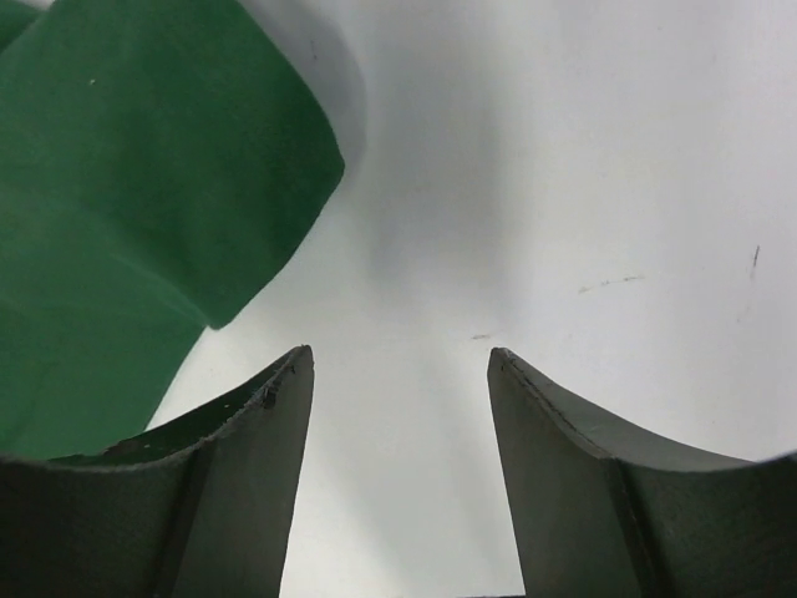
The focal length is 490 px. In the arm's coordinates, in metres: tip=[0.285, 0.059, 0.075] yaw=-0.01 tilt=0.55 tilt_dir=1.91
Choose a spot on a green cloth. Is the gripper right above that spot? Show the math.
Green cloth: pixel (169, 156)
Going straight down, the gripper lands at: (431, 289)
Offset right in the picture ≈ -0.080 m
Offset up in the picture ≈ 0.057 m
Picture right, in the arm's axes = (cos(yaw), sin(yaw)) = (cos(-0.01), sin(-0.01)) = (1.000, -0.010)
Picture up, in the arm's axes = (-sin(yaw), cos(yaw)) = (0.010, 1.000)
Move = offset right × picture right + offset up × picture up = -0.080 × (1.000, -0.010) + 0.057 × (0.010, 1.000) = (-0.079, 0.058) m
New position = tip + move = (0.285, 0.059) + (-0.079, 0.058) = (0.206, 0.117) m
Length of the move = √((-0.079)² + 0.058²) = 0.098 m
Lined up (within 0.02 m)? 0.098 ≥ 0.02, so no
